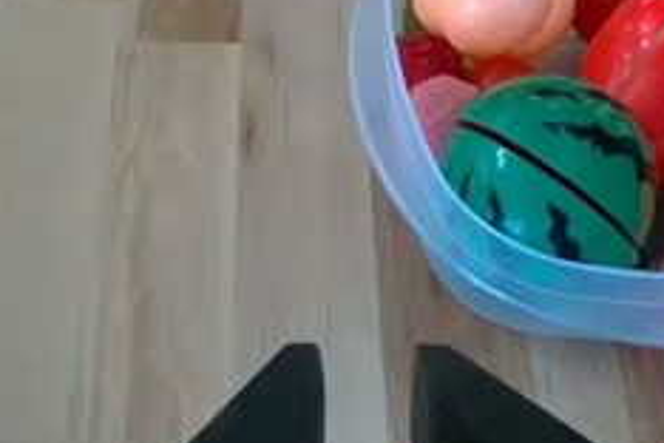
**Question:** how wide would u say the dark green striped melon ball is
Answer in millimetres.
**Answer:** Around 57 mm.

